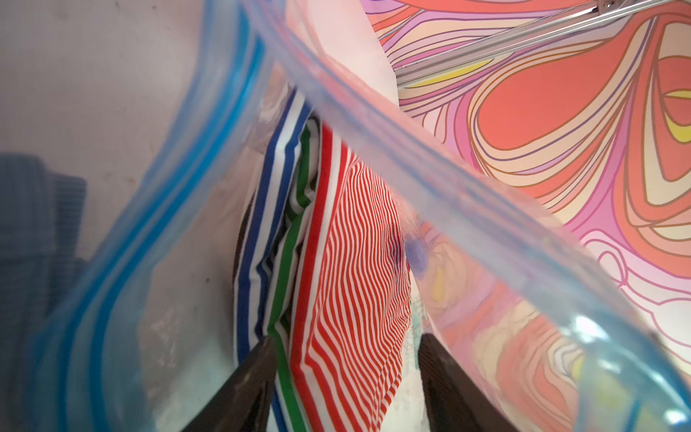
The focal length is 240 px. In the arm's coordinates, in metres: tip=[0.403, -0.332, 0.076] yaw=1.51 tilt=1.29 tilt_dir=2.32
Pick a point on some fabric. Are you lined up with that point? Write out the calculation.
Fabric: pixel (351, 297)
Where the gripper would land if lowered straight down: (243, 339)
Gap right in the picture: about 0.077 m
Gap up in the picture: about 0.017 m
Picture right, in the arm's axes = (cos(yaw), sin(yaw)) = (cos(1.51), sin(1.51)) = (0.061, 0.998)
Picture up, in the arm's axes = (-sin(yaw), cos(yaw)) = (-0.998, 0.061)
Move = gap right * picture right + gap up * picture up = 0.077 * (0.061, 0.998) + 0.017 * (-0.998, 0.061) = (-0.012, 0.078) m
New position = tip + move = (0.403, -0.332) + (-0.012, 0.078) = (0.391, -0.254) m
Length of the move = sqrt((-0.012)^2 + 0.078^2) = 0.079 m
Lined up (within 0.02 m)? 0.079 >= 0.02, so no
